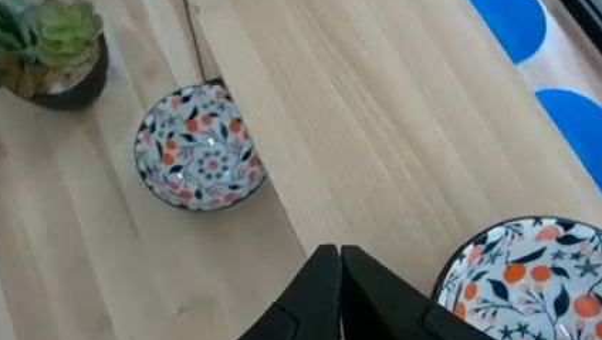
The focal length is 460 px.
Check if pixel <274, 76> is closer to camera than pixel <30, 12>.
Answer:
Yes.
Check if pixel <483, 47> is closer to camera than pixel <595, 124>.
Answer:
Yes.
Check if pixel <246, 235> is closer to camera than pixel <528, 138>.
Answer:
No.
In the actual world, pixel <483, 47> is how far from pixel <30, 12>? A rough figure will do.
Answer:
0.38 m.
